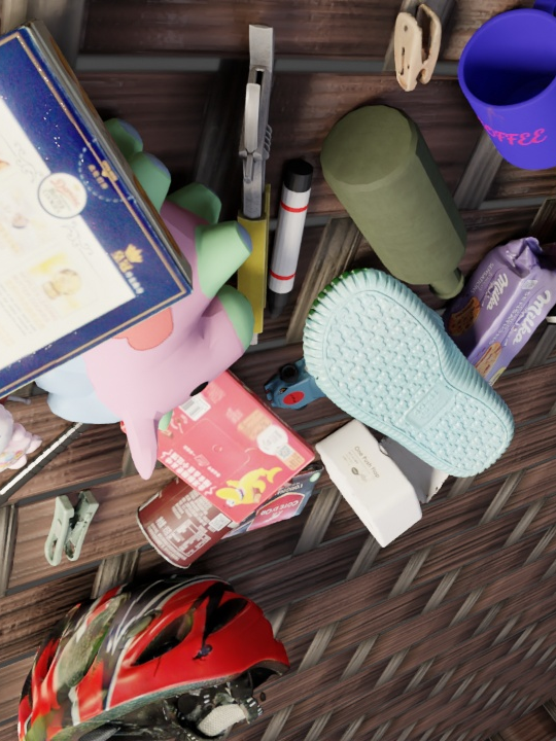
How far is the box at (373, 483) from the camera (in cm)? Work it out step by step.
Endpoints: (347, 423), (420, 520)
True size ≈ 12.4 cm
Size in pixels = √((420 - 347)² + (520 - 423)²) = 121 px
Focal length ≈ 940 px
Depth = focal length · true size / size in pixels = 940 · 12.4 / 121 = 96.3 cm
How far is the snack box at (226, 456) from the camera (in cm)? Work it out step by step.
Endpoints: (174, 407), (271, 497)
True size ≈ 10.6 cm
Size in pixels = √((271 - 174)² + (497 - 407)²) = 132 px
Depth = focal length · true size / size in pixels = 940 · 10.6 / 132 = 75.5 cm
